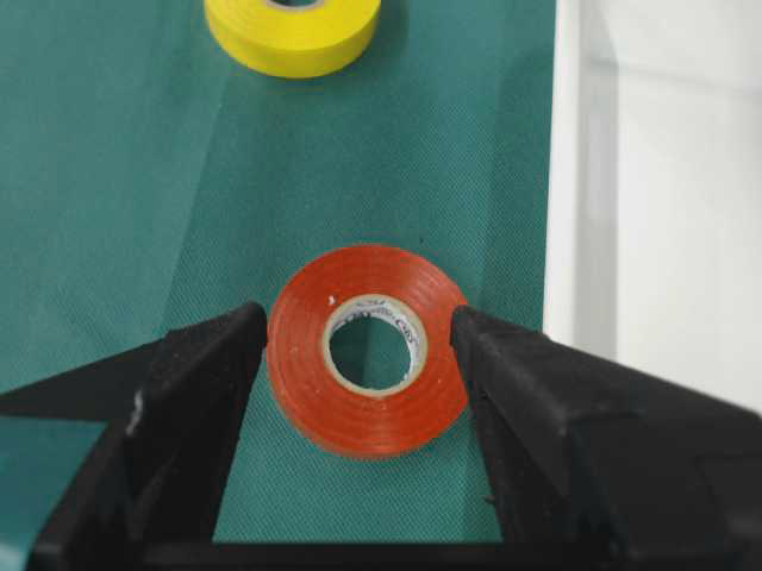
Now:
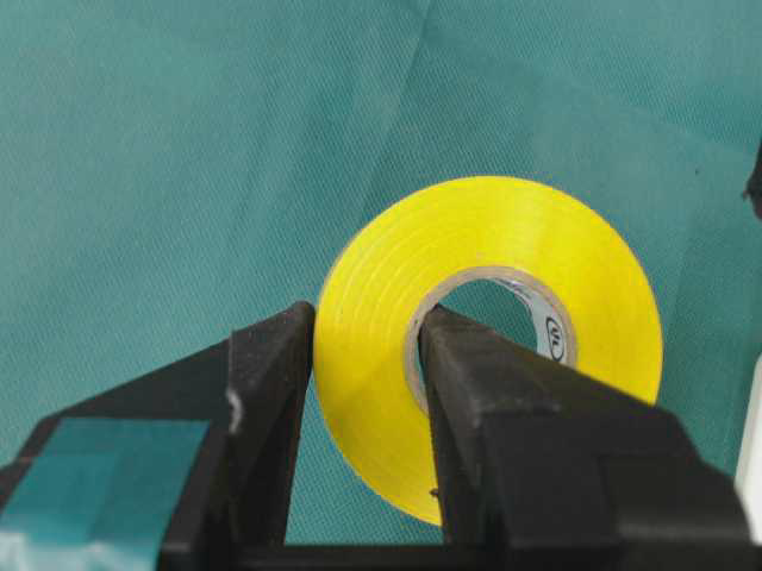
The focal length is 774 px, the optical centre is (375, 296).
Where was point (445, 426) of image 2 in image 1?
on the gripper
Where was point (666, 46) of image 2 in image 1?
out of view
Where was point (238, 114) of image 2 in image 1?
out of view
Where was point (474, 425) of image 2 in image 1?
on the gripper
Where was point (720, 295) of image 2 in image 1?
[547, 23]
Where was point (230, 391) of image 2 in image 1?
on the gripper
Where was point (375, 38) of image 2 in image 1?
out of view
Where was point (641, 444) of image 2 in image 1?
on the gripper
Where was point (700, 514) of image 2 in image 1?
on the gripper
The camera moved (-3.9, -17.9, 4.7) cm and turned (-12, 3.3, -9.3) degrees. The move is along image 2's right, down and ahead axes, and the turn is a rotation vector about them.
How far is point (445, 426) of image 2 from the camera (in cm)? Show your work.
In image 1: it moves with the camera, so can't triangulate
Depth ≈ 12.4 cm
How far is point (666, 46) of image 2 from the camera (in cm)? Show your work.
In image 1: out of view, so can't triangulate
Depth ≈ 27.9 cm
